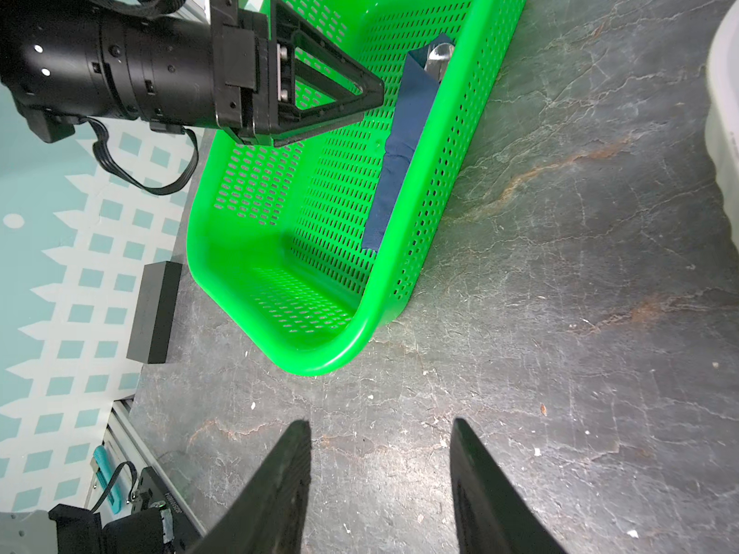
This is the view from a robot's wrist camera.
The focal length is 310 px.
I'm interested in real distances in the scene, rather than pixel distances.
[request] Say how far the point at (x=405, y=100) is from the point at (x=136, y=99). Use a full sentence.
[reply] Measured in 3D, the distance from the point at (x=405, y=100) to the point at (x=136, y=99) is 192 mm.
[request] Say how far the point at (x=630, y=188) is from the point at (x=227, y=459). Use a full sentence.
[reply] Measured in 3D, the distance from the point at (x=630, y=188) to the point at (x=227, y=459) is 463 mm.
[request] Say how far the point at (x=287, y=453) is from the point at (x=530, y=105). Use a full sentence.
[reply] Measured in 3D, the distance from the point at (x=287, y=453) to the point at (x=530, y=105) is 269 mm.
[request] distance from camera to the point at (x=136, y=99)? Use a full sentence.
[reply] In this image, the depth of the point at (x=136, y=99) is roughly 182 mm.
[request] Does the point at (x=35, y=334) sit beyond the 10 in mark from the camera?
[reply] Yes.
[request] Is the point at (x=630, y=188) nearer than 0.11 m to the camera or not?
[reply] No.
